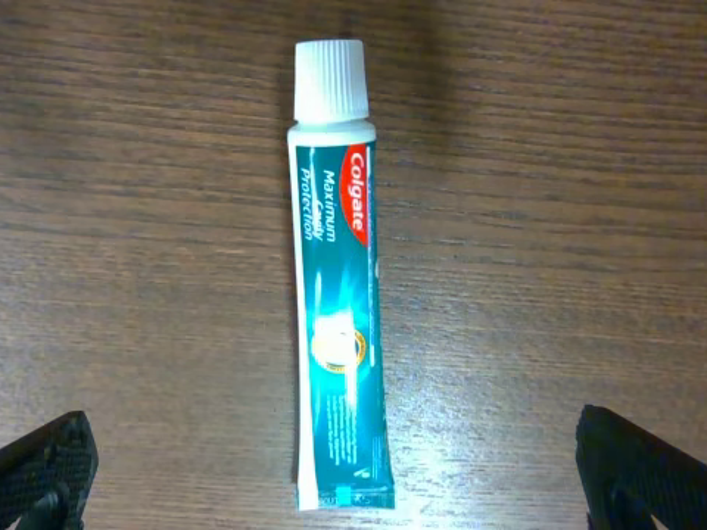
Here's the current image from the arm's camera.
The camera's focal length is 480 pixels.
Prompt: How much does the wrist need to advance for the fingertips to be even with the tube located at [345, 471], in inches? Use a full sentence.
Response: Counting only the direction the gripper points, the tube located at [345, 471] is ahead of the jaw tips by 1.6 inches.

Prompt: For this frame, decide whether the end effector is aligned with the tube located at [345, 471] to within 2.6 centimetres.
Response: No.

